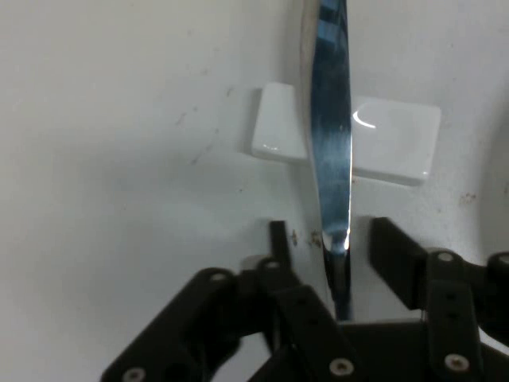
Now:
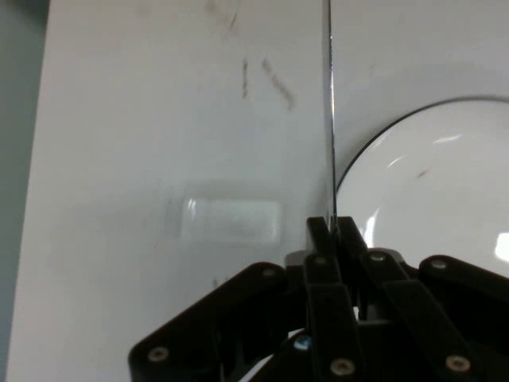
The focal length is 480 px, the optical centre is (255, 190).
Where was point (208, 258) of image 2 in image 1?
[289, 193]
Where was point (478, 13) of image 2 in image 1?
out of view
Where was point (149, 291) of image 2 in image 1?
[176, 235]
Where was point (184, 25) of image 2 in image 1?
out of view
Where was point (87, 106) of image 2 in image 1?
out of view
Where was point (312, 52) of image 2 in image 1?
out of view
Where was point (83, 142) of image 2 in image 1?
out of view
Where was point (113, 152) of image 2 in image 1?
out of view
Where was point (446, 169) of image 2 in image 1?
out of view
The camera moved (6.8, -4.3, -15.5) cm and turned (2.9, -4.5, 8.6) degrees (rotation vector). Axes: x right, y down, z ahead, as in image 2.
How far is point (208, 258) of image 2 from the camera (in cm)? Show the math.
Same point in image 1: (289, 193)
Lens distortion: small
Corrected for the turn = (289, 193) rotated by (-2.9, 4.5, -8.6) degrees = (329, 209)
Parallax in x = 329 - 208 = 121 px
Pixels from centre = 329 - 255 = 74 px
Depth = (focal length * move right - pixels from centre * move ahead) / parallax = (480 * 6.8 - 74 * (-15.5)) / 121 = (3264 - (-1147)) / 121 = 4411 / 121 = 36.5 cm
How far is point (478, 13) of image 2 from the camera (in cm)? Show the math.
Same point in image 1: out of view, so can't triangulate
Depth ~ 34.3 cm
